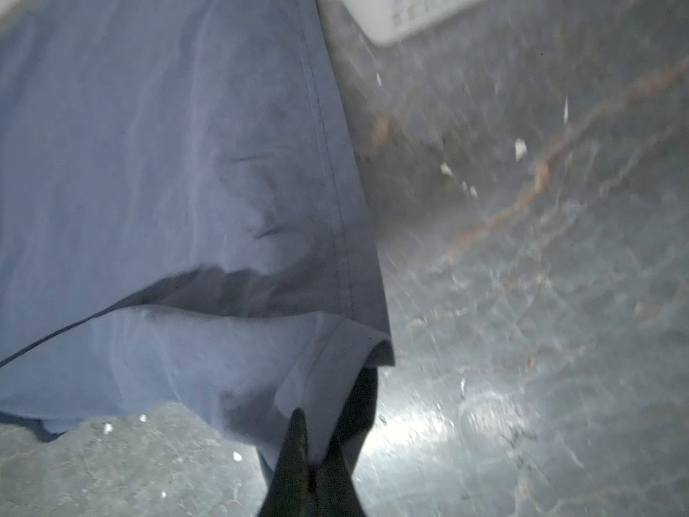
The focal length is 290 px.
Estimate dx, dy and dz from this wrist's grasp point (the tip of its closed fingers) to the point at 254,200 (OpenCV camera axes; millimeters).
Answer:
(-55, -89, 107)

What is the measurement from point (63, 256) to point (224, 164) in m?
0.217

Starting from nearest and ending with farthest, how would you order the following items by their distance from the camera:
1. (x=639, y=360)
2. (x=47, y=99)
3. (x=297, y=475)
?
(x=297, y=475) < (x=639, y=360) < (x=47, y=99)

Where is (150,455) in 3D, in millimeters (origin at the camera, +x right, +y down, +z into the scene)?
(-197, 188, 279)

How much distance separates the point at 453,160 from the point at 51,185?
39.2 centimetres

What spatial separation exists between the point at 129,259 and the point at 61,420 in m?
0.212

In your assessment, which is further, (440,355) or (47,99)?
(47,99)

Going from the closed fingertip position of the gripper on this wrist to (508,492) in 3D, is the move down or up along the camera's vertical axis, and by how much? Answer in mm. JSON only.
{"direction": "down", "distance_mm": 103}

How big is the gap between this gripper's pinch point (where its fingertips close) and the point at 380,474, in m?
0.180

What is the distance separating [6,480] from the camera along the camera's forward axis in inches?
12.87

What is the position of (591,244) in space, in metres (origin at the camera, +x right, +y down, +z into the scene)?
(0.161, -0.009, 0.206)

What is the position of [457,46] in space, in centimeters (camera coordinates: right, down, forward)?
(8.3, -14.8, 22.4)

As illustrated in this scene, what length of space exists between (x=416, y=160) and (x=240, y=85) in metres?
0.145

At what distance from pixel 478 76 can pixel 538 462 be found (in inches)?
10.13

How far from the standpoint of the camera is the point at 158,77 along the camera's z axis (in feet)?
0.795

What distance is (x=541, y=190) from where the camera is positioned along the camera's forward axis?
212 mm

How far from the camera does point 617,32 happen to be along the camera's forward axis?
0.671 ft

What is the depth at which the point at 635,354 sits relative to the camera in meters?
0.201

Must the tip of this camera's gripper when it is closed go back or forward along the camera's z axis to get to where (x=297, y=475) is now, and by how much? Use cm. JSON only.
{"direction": "back", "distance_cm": 2.9}

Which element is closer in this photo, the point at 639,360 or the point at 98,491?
the point at 639,360

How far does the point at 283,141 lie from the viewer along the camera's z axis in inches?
8.30

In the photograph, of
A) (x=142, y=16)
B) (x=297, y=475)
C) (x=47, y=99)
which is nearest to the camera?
(x=297, y=475)

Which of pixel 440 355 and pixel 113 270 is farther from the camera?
pixel 113 270

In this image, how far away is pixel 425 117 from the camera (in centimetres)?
22.8

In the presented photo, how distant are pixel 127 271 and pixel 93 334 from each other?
0.069 m

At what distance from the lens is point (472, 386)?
8.65 inches

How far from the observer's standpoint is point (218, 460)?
26.2cm
